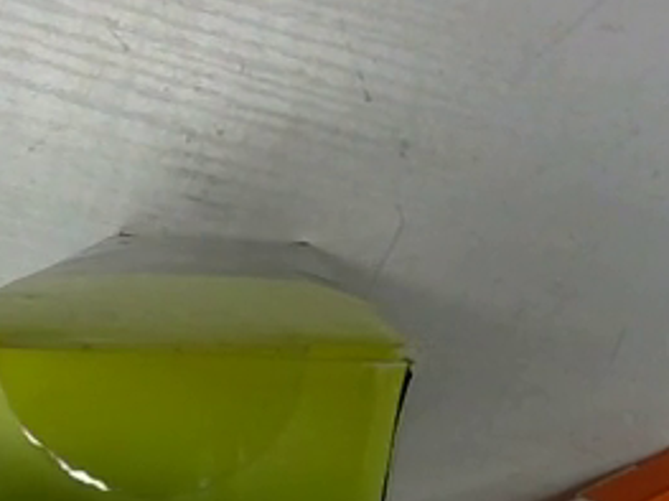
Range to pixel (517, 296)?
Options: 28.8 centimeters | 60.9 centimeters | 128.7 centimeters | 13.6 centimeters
28.8 centimeters
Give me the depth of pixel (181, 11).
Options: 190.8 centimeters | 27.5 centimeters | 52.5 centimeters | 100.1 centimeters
27.5 centimeters
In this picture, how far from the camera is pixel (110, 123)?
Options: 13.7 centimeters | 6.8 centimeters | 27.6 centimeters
27.6 centimeters
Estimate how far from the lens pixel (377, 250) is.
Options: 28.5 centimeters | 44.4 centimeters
28.5 centimeters
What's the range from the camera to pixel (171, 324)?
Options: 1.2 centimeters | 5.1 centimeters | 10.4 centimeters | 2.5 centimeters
10.4 centimeters
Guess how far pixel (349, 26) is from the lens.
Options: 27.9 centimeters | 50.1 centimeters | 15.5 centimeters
27.9 centimeters
